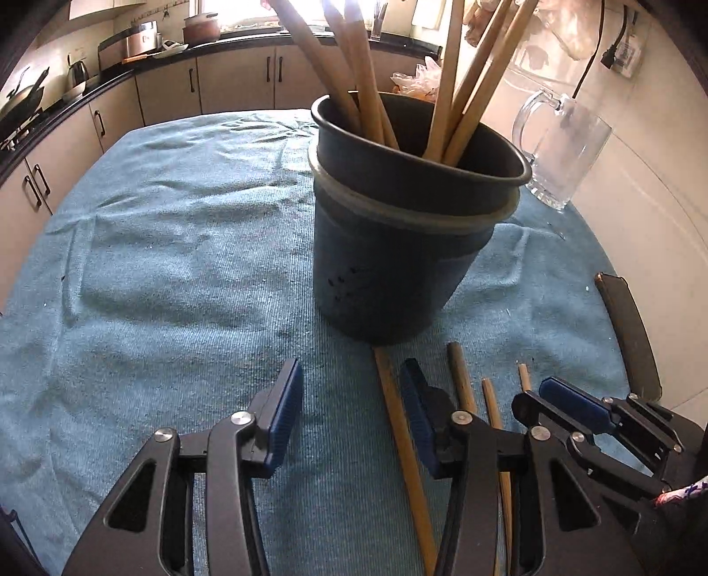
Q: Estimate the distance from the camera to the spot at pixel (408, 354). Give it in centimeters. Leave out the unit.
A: 14.1
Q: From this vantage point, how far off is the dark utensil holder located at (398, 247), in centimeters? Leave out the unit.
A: 8.3
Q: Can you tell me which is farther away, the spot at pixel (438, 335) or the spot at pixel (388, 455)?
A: spot at pixel (438, 335)
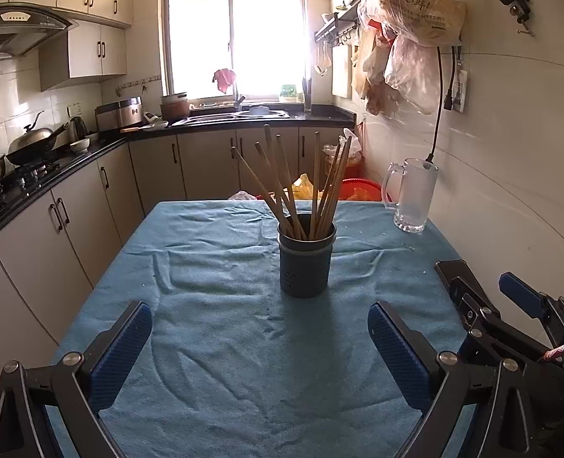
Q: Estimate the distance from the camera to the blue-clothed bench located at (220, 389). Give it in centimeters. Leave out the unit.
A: 24.4
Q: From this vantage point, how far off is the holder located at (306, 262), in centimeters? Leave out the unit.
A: 33.7
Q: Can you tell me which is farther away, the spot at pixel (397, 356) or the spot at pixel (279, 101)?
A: spot at pixel (279, 101)
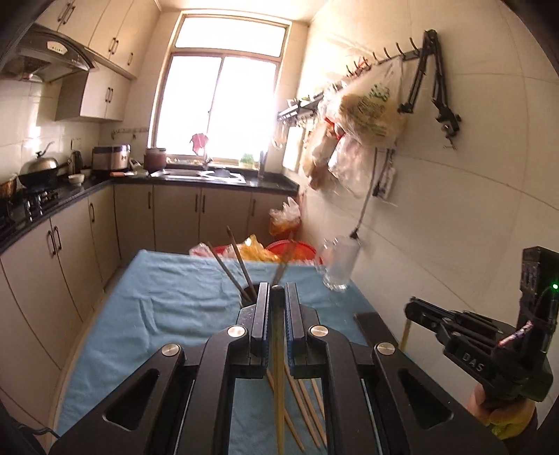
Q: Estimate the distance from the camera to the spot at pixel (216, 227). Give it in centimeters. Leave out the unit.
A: 157.9
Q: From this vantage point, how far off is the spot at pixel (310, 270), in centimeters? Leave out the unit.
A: 71.8
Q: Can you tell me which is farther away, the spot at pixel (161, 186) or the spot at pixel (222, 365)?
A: spot at pixel (161, 186)
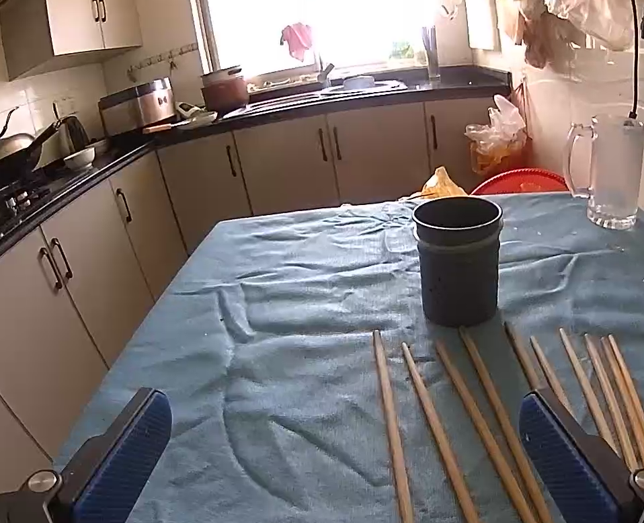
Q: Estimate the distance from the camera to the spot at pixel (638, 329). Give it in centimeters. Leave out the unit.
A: 30.6
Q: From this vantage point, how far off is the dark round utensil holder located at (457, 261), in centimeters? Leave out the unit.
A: 33.5
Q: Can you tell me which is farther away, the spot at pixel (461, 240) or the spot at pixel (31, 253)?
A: spot at pixel (31, 253)
